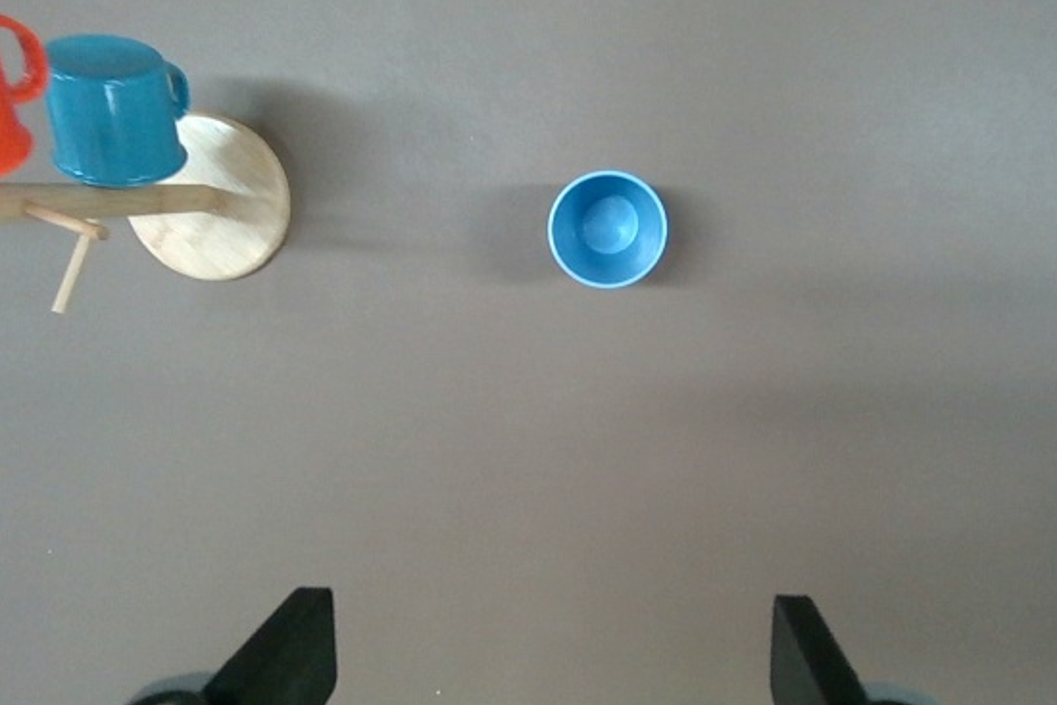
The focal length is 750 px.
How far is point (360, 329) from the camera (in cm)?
61.5
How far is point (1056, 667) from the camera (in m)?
0.681
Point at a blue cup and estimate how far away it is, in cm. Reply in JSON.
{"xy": [116, 98], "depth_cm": 42.4}
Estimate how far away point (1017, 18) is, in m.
0.556
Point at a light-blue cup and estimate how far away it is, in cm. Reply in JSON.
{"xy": [606, 221], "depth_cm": 59.1}
